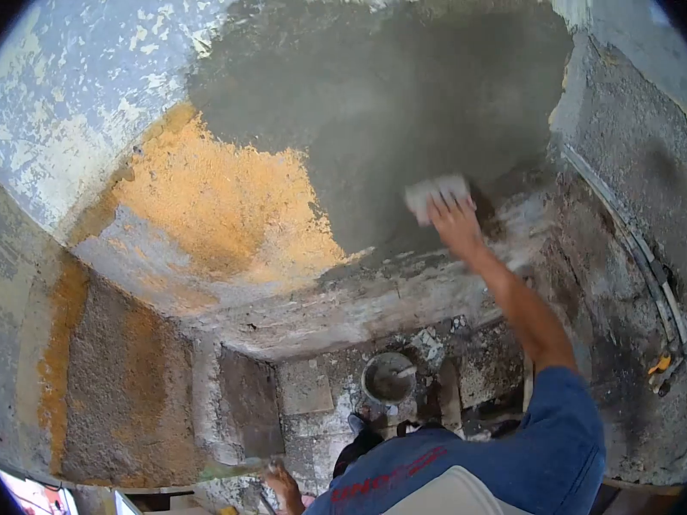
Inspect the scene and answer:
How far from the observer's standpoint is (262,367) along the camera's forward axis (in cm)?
147.9

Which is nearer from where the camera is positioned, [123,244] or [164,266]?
[123,244]

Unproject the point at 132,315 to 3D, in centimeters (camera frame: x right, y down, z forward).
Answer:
(-86.6, 23.0, 80.8)

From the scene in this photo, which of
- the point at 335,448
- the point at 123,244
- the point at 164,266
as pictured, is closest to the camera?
the point at 123,244

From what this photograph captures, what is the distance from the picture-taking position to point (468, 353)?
4.281 ft

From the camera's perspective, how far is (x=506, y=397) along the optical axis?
1.098 metres

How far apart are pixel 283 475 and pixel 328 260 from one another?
68.9 centimetres

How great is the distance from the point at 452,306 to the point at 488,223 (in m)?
0.594

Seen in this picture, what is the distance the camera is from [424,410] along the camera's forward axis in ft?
4.008

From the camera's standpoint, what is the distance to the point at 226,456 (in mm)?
905

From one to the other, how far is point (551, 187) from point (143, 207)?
1.263m

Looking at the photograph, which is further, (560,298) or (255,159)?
(560,298)

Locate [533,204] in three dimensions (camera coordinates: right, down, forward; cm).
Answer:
(68.0, -19.3, 76.1)

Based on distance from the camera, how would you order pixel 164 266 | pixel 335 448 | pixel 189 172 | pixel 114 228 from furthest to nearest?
pixel 335 448, pixel 164 266, pixel 114 228, pixel 189 172

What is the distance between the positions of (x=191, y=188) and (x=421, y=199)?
53.7cm

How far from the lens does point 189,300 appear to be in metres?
0.942

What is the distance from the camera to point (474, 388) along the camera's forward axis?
1173 mm

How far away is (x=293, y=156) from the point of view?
1.724ft

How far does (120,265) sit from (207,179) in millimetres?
543

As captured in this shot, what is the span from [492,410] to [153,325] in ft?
5.700

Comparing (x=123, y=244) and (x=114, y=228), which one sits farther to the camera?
(x=123, y=244)

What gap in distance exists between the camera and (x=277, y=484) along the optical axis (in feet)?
1.697

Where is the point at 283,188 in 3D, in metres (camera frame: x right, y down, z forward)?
(-0.140, -0.161, 0.591)
